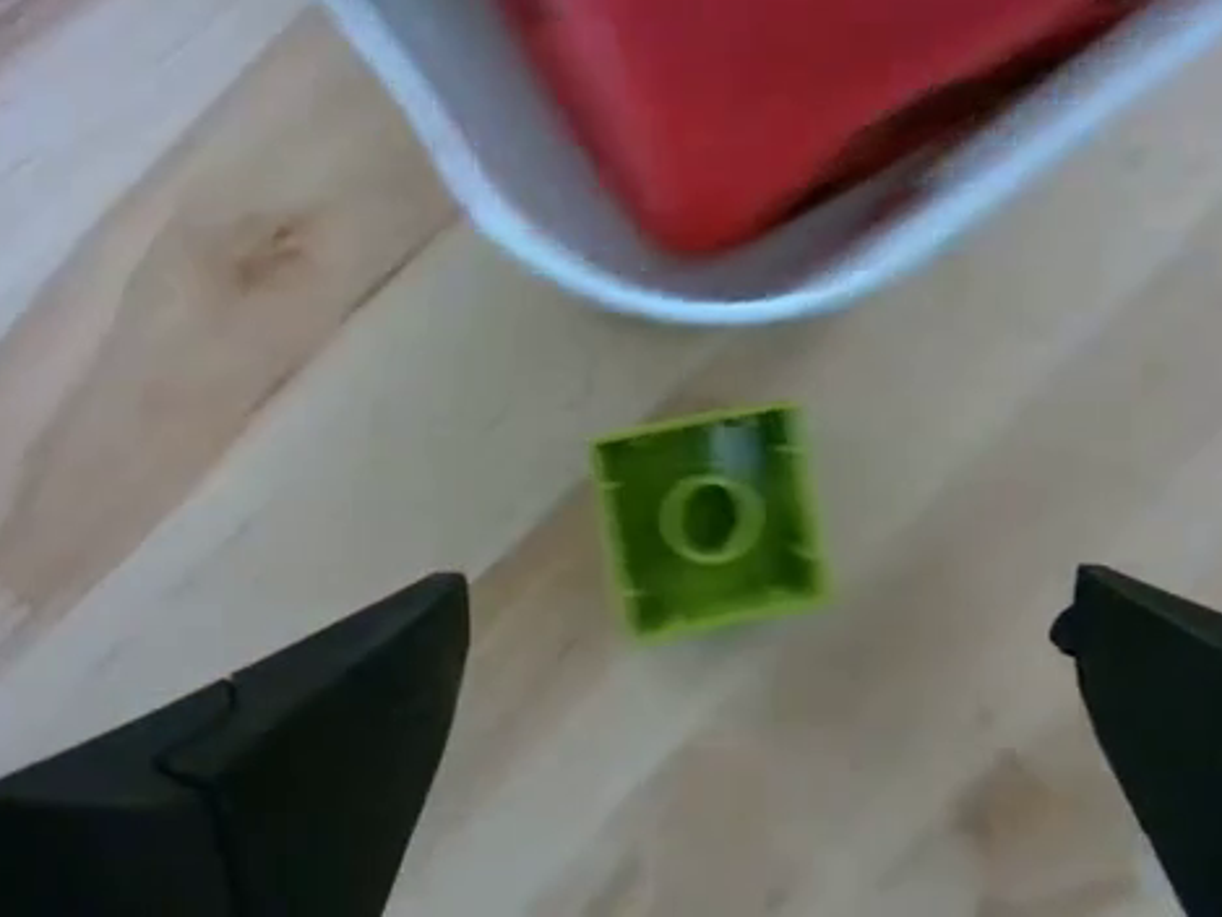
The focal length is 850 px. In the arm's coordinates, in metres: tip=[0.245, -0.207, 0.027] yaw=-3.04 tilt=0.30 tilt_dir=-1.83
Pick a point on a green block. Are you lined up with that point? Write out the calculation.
Green block: pixel (710, 509)
Spot straight below the gripper: (740, 568)
Offset right in the image ≈ -0.004 m
Offset up in the image ≈ 0.009 m
Image right, in the arm's axes = (cos(yaw), sin(yaw)) = (cos(-3.04), sin(-3.04)) = (-0.995, -0.101)
Image up, in the arm's axes = (-sin(yaw), cos(yaw)) = (0.101, -0.995)
Move = offset right · image right + offset up · image up = -0.004 · (-0.995, -0.101) + 0.009 · (0.101, -0.995) = (0.005, -0.009) m
Goal = tip + move = (0.245, -0.207) + (0.005, -0.009) = (0.250, -0.216) m
Length of the move = √(0.005² + (-0.009)²) = 0.010 m
Lined up (within 0.02 m)? 0.010 < 0.02, so yes
